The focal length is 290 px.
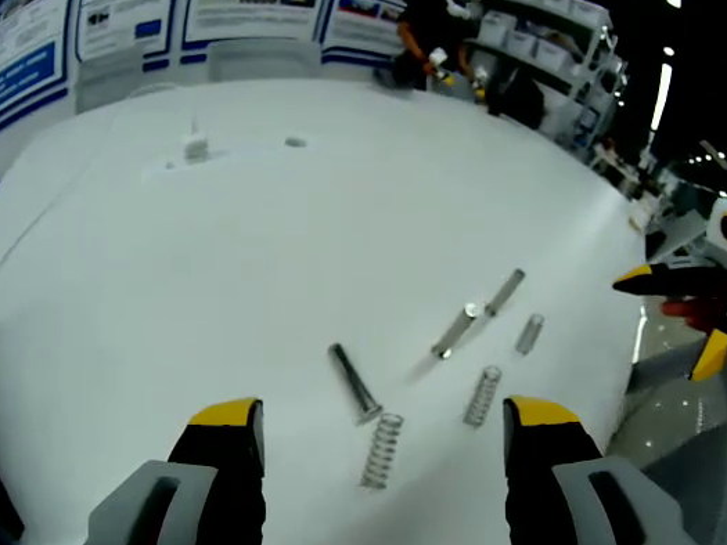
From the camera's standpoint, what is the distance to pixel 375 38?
1.854 metres

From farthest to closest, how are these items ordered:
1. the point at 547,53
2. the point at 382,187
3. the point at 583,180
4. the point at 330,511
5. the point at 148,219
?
the point at 547,53 > the point at 583,180 > the point at 382,187 > the point at 148,219 > the point at 330,511

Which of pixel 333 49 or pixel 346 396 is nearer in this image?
pixel 346 396

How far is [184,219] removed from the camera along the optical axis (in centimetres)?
27.4

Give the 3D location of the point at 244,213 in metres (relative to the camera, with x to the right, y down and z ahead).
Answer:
(-0.132, -0.064, 0.301)

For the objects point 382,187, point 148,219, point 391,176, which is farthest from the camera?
point 391,176

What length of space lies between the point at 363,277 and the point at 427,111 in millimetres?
829

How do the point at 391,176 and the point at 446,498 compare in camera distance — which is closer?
the point at 446,498

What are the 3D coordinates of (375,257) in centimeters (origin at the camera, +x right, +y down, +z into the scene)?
(1.3, -1.5, 29.8)

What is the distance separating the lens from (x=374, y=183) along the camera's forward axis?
16.04 inches

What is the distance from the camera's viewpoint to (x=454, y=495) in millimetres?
151

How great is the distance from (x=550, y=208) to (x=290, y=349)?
1.962 feet

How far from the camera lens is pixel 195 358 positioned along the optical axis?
0.182m

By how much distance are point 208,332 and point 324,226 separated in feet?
0.554

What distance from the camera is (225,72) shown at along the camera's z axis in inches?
28.28

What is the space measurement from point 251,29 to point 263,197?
1932 mm

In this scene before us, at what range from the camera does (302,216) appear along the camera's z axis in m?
0.318

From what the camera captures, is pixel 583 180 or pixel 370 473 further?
pixel 583 180

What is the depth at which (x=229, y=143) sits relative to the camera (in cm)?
41.3

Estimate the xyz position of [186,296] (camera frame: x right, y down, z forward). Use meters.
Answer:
(-0.149, 0.021, 0.214)

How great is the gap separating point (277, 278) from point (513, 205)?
17.26 inches

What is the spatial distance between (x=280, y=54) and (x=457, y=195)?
0.844 m

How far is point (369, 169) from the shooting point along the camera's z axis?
0.436 meters
